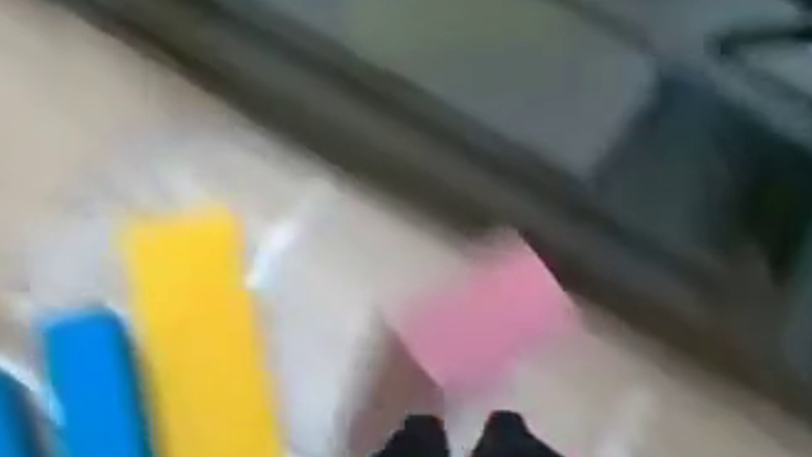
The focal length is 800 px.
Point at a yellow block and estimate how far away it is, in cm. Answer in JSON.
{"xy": [196, 317], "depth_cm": 16.8}
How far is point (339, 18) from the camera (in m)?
0.199
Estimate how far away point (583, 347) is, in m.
0.199
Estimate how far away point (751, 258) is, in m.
0.191
